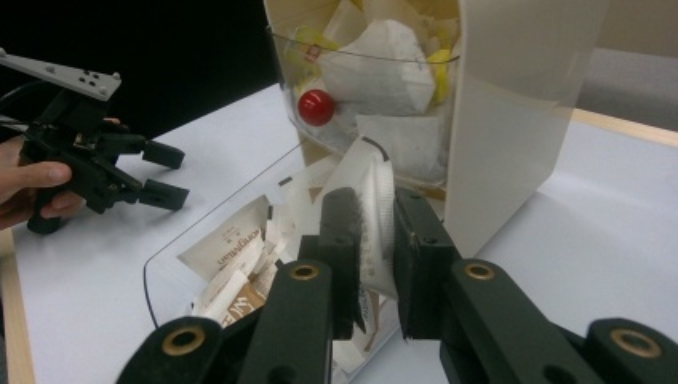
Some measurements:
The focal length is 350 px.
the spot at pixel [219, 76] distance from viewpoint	0.66 metres
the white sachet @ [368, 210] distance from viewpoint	0.10 metres
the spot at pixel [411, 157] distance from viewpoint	0.15 metres
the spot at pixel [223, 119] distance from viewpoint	0.47 metres
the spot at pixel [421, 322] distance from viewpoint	0.08 metres
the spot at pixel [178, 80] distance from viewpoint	0.61 metres
